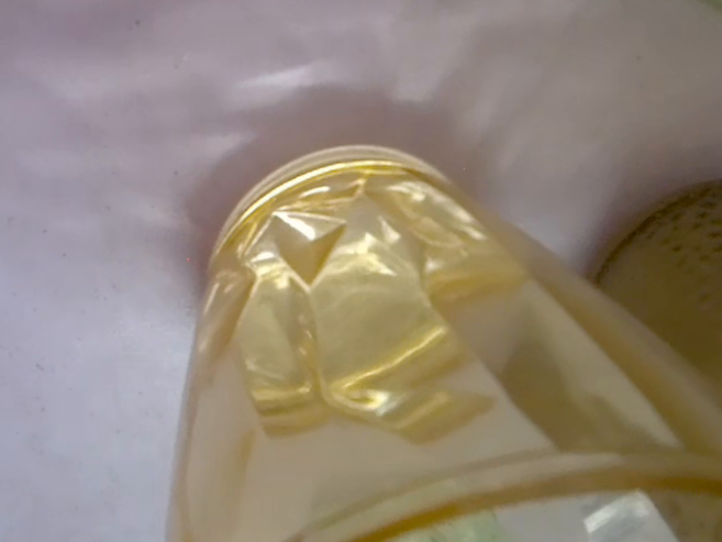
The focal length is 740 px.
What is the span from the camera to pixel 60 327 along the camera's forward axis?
0.502ft

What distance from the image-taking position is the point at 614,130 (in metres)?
0.166

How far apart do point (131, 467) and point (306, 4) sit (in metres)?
0.109

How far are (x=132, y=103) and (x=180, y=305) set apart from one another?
44 mm

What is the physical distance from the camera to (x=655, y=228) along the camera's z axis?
0.561ft

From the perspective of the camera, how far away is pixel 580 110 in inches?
6.40

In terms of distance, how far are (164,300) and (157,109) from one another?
0.041m

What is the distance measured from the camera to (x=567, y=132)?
0.164 m

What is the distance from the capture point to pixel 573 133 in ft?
0.539

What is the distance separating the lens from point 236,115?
0.143m

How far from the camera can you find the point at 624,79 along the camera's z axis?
0.162 meters

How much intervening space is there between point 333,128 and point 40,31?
0.196 feet

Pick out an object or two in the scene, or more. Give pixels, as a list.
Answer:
- amber-yellow glass (346, 313)

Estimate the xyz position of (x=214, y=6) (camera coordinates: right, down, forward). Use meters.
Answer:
(-0.027, -0.046, 0.132)

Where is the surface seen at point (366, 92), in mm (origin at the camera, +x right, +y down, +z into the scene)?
(0, -33, 148)
